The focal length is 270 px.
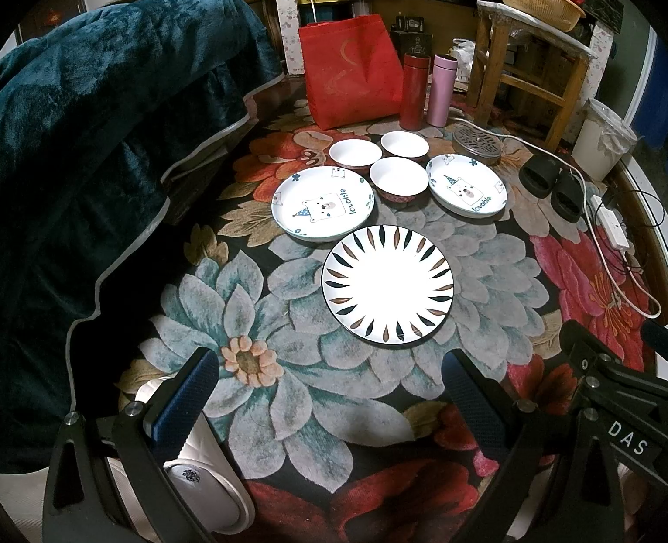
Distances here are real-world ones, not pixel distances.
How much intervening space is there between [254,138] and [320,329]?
587 millimetres

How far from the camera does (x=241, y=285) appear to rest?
1.454 feet

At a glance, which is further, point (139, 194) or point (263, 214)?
point (263, 214)

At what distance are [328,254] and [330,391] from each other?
0.209m

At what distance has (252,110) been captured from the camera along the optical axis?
67.6cm

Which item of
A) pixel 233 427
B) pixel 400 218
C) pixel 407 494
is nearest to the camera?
pixel 407 494

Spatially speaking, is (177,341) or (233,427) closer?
(233,427)

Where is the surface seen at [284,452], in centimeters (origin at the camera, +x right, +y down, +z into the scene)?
(-6.8, 25.0, 30.4)

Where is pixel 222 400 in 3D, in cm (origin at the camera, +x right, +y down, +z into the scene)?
(-16.7, 19.2, 34.4)

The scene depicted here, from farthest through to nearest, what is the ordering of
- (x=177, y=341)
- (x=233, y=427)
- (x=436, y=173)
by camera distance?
(x=436, y=173)
(x=177, y=341)
(x=233, y=427)

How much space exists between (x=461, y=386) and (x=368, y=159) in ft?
1.766

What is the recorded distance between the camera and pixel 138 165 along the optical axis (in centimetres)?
30.5

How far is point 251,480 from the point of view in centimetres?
28.0

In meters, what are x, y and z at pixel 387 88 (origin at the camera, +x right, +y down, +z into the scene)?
(0.140, -0.477, 0.573)

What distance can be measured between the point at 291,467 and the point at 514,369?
0.362m

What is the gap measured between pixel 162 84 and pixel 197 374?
45.7 cm

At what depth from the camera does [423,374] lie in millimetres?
351

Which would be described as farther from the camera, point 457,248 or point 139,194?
point 457,248

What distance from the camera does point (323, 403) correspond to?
0.339 metres

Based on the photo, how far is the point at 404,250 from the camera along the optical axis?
44.7 centimetres

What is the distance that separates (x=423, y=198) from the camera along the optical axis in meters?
0.517

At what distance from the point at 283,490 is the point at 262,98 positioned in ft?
3.646

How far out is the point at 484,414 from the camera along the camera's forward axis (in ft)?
0.240
